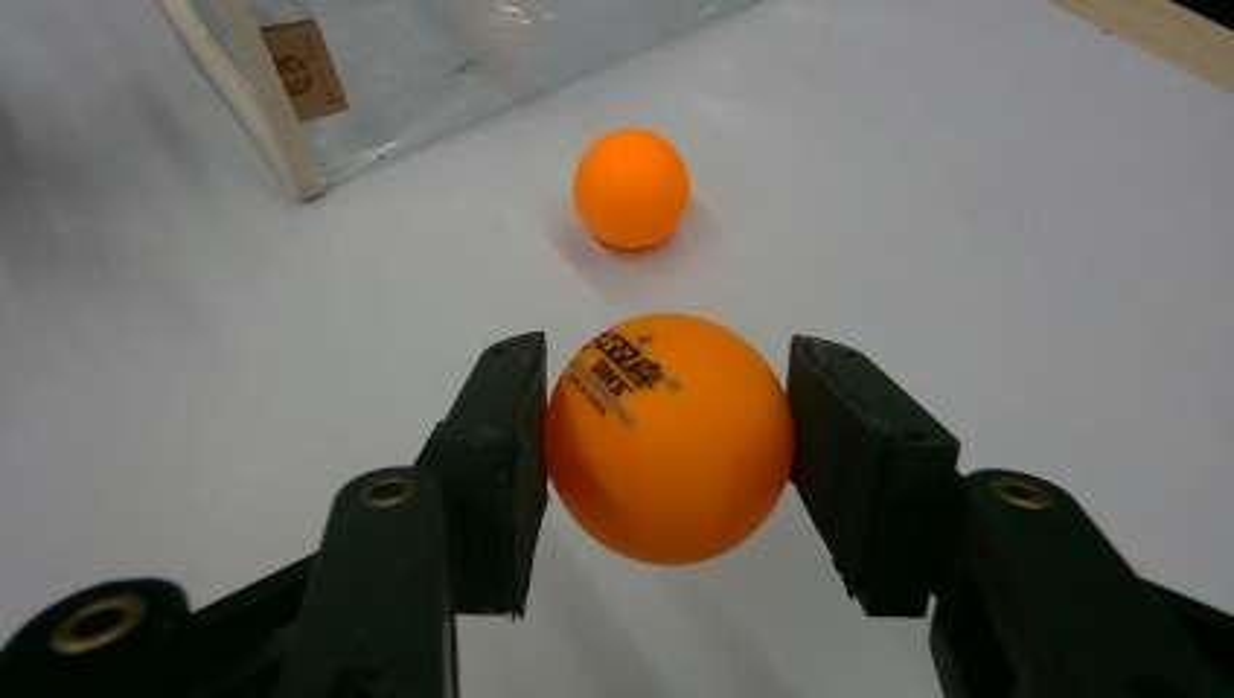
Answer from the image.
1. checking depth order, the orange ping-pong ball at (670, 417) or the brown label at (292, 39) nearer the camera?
The orange ping-pong ball, I think.
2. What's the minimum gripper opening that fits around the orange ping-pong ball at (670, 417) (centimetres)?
Just about 3.2 centimetres.
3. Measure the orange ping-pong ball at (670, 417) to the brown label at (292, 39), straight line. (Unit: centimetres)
I get 20.5 centimetres.
